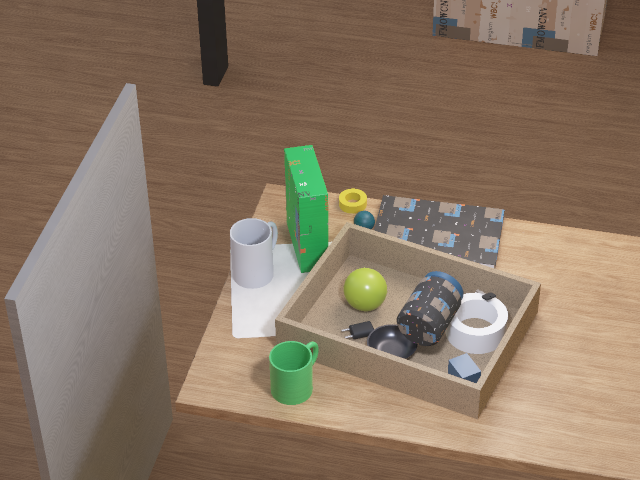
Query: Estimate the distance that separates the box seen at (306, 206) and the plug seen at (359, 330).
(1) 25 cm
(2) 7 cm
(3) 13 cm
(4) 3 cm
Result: (1)
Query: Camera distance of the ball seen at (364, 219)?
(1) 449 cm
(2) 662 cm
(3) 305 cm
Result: (3)
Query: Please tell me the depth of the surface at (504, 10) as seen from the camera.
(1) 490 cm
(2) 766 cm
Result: (1)
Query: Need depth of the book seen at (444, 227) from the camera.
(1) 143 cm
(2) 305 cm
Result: (2)
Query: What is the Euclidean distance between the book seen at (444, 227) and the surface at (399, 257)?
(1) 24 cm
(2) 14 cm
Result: (2)
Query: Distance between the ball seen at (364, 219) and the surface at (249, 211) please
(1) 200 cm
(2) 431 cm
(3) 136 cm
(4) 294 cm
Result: (3)
